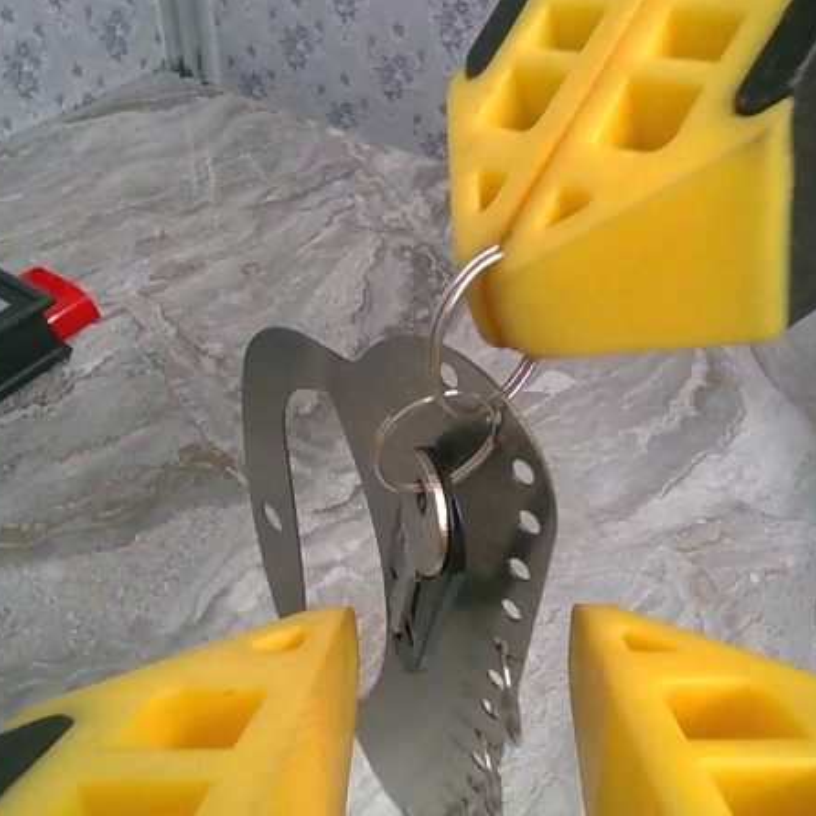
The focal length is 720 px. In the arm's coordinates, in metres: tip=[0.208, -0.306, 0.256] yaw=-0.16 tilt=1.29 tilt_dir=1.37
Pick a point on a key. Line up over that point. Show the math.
Key: pixel (425, 569)
Spot straight below the gripper: below the picture
Gap right in the picture ≈ -0.005 m
Gap up in the picture ≈ 0.016 m
Picture right, in the arm's axes = (cos(yaw), sin(yaw)) = (cos(-0.16), sin(-0.16)) = (0.987, -0.159)
Picture up, in the arm's axes = (-sin(yaw), cos(yaw)) = (0.159, 0.987)
Move = gap right × picture right + gap up × picture up = -0.005 × (0.987, -0.159) + 0.016 × (0.159, 0.987) = (-0.002, 0.017) m
New position = tip + move = (0.208, -0.306) + (-0.002, 0.017) = (0.206, -0.289) m
Distance to move = √((-0.002)² + 0.017²) = 0.017 m
Lined up already (within 0.02 m)? 0.017 < 0.02, so yes
